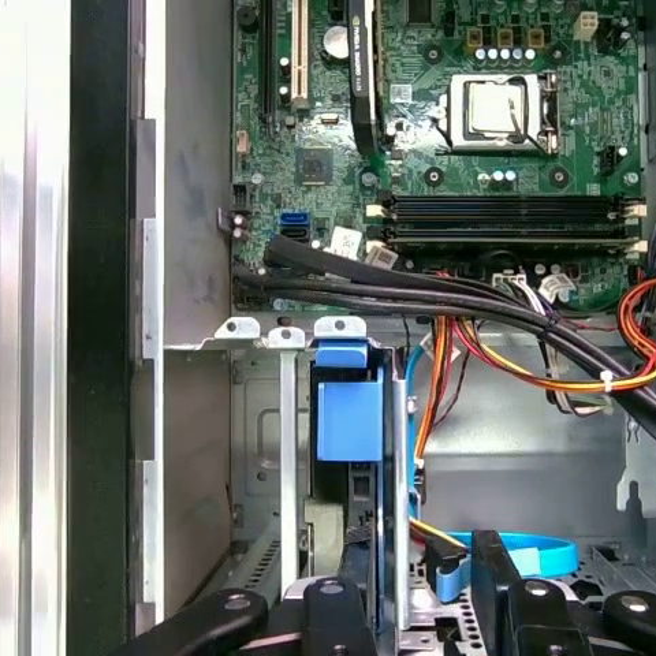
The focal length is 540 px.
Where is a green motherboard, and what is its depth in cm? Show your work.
Pixel: (299, 163)
Opposite edges: (233, 134), (640, 134)
Span in the image = 640 - 233 = 407 px
Physical span ≈ 24.5 cm
Depth = focal length · physical span / span in the image = 540 · 24.5 / 407 = 32.5 cm
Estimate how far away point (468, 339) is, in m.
0.26
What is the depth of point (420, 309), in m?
0.25
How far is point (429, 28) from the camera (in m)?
0.33
